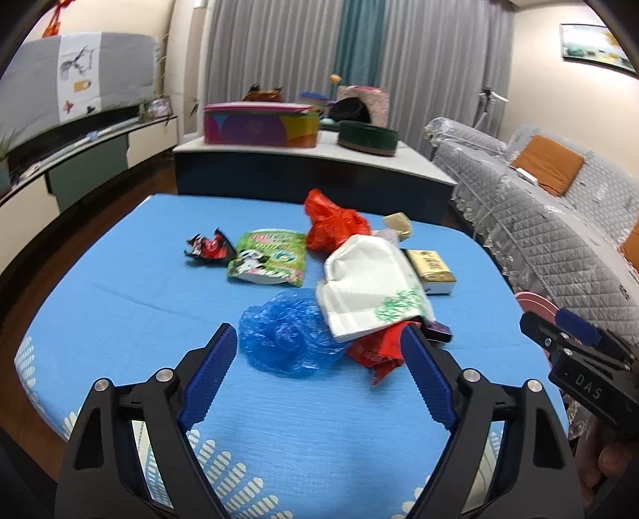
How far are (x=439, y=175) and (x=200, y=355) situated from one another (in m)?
0.53

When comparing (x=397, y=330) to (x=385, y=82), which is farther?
(x=385, y=82)

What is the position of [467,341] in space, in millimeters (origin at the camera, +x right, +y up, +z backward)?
(177, -97, -246)

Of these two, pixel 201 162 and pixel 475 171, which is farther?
pixel 475 171

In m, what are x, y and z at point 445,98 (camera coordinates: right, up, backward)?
(1.173, 1.510, -1.712)

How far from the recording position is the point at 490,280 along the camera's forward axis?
0.35m

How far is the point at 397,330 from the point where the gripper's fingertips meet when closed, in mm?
82

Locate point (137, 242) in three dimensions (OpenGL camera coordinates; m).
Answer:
(-0.287, 0.027, -0.309)

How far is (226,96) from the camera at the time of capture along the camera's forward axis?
5.908ft

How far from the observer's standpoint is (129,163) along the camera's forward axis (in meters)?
1.06

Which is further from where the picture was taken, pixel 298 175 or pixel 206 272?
pixel 298 175

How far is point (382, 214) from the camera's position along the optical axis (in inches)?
18.62

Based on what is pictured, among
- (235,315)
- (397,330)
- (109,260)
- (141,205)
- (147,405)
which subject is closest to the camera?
(147,405)

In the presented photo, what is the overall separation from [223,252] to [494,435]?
383 mm

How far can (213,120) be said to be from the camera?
410 millimetres

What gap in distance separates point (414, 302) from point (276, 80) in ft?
7.53

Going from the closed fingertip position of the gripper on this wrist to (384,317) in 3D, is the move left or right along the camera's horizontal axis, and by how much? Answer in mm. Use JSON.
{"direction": "right", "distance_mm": 51}

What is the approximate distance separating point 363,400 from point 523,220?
37.44 inches

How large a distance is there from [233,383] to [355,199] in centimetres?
38.2

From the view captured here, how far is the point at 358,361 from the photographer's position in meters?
0.21

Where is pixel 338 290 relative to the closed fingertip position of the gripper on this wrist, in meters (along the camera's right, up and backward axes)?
(0.016, 0.009, -0.081)

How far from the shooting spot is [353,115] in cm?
72.2

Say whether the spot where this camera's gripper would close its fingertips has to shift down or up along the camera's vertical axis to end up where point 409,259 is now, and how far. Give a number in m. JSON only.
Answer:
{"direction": "up", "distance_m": 0.036}

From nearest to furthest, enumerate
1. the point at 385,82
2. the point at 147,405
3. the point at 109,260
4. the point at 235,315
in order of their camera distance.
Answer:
1. the point at 147,405
2. the point at 235,315
3. the point at 109,260
4. the point at 385,82

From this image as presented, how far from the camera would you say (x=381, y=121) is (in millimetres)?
855

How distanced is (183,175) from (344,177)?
1.098 ft

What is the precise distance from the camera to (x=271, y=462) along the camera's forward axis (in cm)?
13.3
